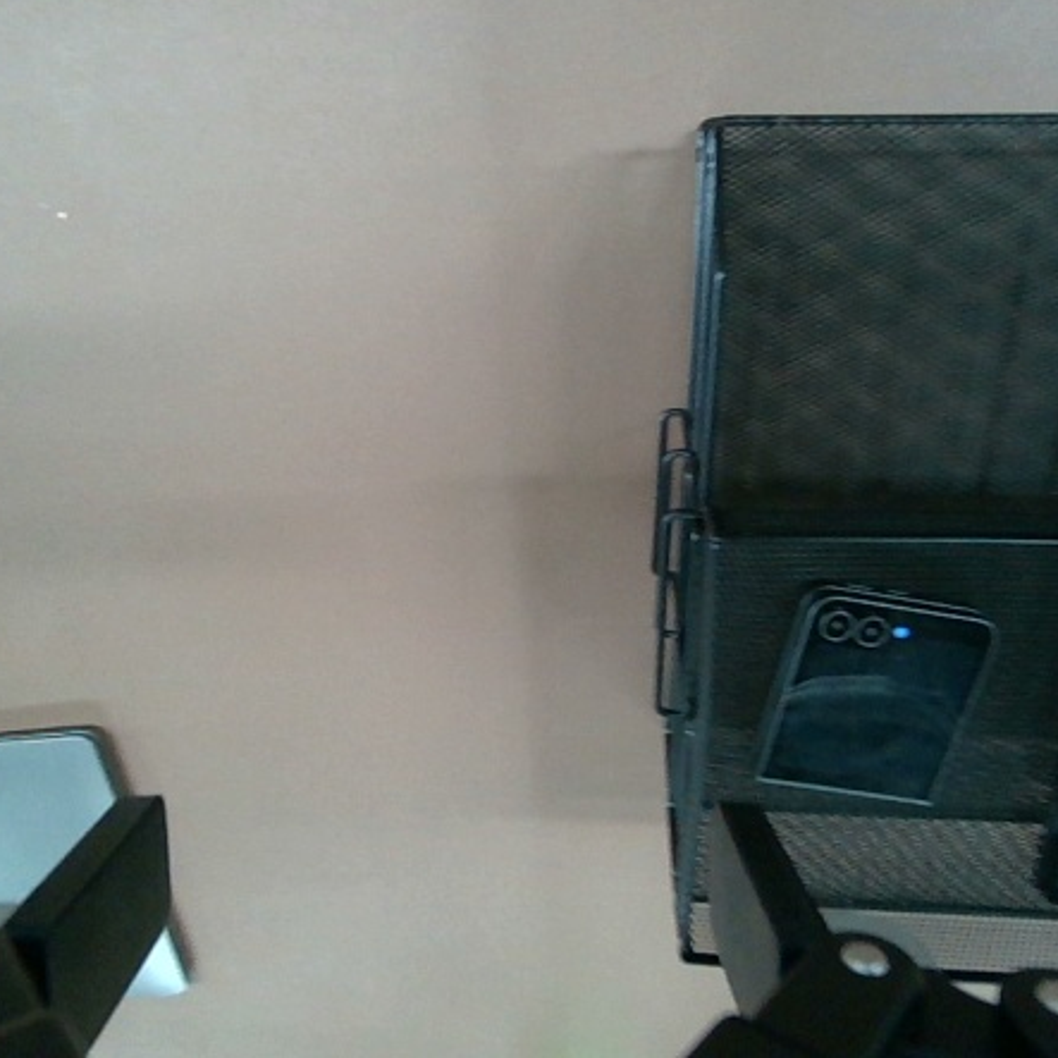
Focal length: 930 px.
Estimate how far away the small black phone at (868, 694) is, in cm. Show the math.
True size ~ 7.5 cm
Endpoints: (779, 675), (965, 715)
Size in the image = sqrt((965 - 779)**2 + (715 - 675)**2) = 190 px
Depth = focal length * true size / size in the image = 930 * 7.5 / 190 = 36.7 cm
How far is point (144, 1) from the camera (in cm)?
41.4
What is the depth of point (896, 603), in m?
0.338
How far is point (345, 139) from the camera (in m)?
0.428
